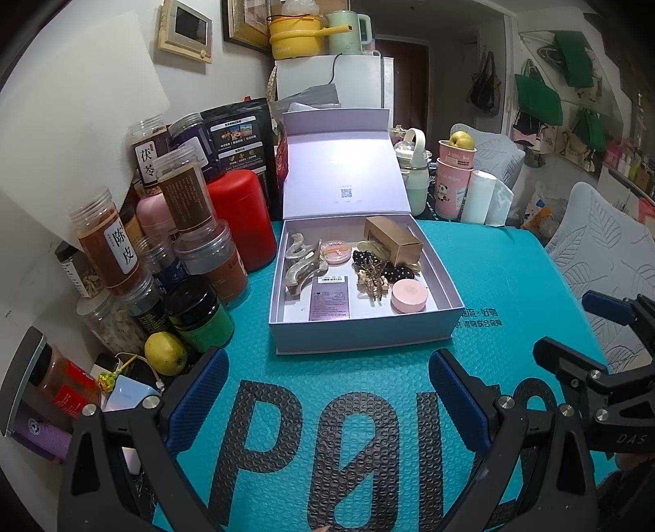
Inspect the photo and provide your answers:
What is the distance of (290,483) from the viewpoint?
0.575 feet

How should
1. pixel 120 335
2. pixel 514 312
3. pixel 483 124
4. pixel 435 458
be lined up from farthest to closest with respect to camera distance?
pixel 483 124, pixel 514 312, pixel 120 335, pixel 435 458

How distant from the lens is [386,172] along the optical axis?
438mm

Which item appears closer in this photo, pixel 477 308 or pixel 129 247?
pixel 129 247

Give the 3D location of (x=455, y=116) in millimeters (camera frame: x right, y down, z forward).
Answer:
(1485, -1842, 2167)

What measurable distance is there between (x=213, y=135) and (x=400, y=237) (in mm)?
359

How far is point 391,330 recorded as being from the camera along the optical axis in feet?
0.88

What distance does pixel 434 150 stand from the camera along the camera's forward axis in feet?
9.60

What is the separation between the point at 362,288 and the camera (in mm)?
362

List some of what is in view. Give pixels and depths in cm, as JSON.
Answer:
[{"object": "box", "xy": [360, 327], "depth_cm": 26.1}, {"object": "gold clip", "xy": [373, 282], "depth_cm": 34.9}, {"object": "pink compact", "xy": [336, 250], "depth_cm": 41.6}, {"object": "red canister", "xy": [241, 220], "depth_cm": 34.9}, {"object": "teal mat", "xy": [511, 287], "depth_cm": 34.5}]

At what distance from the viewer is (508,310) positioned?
311 millimetres

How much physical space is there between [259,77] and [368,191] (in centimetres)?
91.7

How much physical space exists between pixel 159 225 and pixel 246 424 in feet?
0.93

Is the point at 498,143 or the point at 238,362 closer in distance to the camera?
the point at 238,362

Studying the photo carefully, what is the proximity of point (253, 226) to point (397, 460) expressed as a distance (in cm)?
36.0

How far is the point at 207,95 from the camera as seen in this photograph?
503mm

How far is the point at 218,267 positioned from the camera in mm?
307

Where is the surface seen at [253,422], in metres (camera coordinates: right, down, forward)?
(-0.077, 0.153, 0.224)
